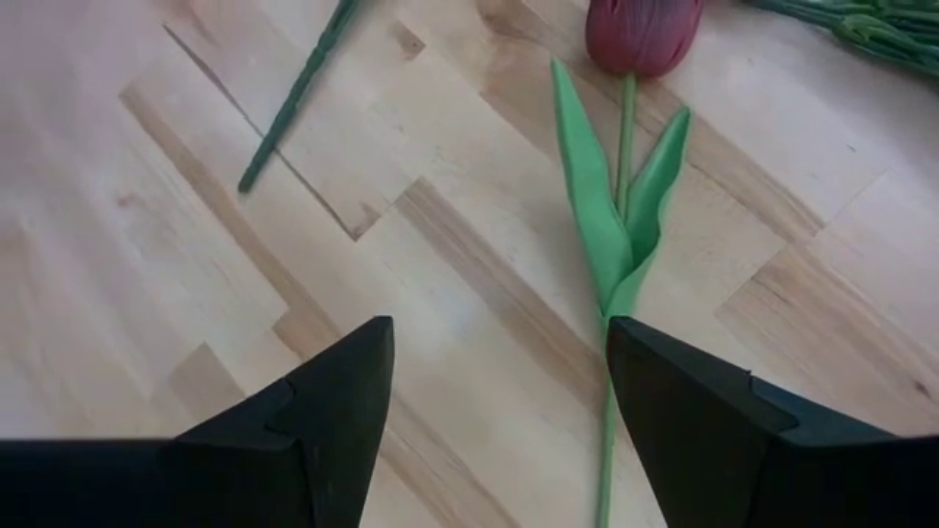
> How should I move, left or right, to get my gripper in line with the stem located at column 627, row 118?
right
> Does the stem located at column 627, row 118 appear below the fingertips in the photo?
no
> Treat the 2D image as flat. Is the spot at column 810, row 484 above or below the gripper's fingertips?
below
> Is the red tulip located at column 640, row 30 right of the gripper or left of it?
right
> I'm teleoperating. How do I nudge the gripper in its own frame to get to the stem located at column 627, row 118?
right by 0.055 m, up by 0.041 m, forward by 0.106 m
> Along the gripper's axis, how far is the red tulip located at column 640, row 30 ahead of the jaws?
around 0.096 m
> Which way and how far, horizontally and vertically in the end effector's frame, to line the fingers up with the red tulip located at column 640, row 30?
right by 0.053 m, up by 0.073 m
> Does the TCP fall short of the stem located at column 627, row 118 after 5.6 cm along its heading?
yes
